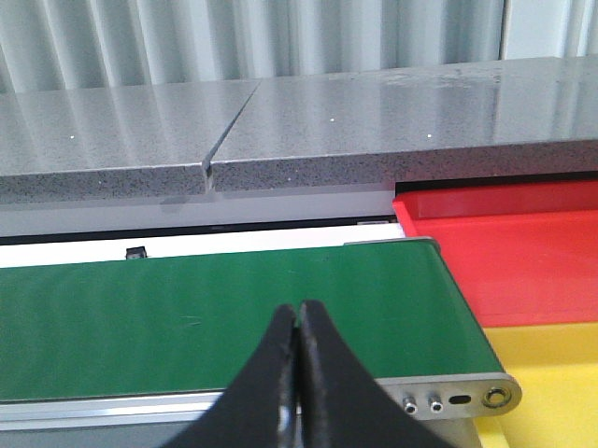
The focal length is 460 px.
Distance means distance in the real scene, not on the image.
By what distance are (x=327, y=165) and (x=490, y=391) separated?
0.325m

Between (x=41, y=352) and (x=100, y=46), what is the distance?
968 millimetres

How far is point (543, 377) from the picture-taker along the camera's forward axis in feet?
1.079

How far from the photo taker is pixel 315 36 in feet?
3.450

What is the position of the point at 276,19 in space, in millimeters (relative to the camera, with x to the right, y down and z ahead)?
(-46, -444, 1058)

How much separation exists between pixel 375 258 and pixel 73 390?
224 mm

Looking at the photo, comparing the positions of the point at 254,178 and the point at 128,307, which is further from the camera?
the point at 254,178

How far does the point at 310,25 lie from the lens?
40.90 inches

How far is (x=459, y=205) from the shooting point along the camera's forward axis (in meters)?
0.550

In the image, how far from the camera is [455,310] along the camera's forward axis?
0.989 feet

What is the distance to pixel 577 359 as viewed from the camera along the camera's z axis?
336 mm

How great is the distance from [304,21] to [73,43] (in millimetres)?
544

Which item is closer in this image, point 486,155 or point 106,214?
point 486,155

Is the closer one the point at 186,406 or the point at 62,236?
the point at 186,406

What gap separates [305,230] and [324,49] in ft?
2.117

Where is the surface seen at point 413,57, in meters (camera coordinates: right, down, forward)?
(0.268, -0.356, 1.057)

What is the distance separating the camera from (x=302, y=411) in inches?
3.70

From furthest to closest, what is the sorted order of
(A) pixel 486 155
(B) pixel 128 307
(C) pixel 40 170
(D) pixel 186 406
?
(C) pixel 40 170, (A) pixel 486 155, (B) pixel 128 307, (D) pixel 186 406

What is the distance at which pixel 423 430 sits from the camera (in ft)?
0.209

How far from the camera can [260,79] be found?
1.053m

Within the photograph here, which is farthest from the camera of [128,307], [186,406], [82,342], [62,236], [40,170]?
[62,236]

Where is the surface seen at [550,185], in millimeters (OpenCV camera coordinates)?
(295, -32, 537)

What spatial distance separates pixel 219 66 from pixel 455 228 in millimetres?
755
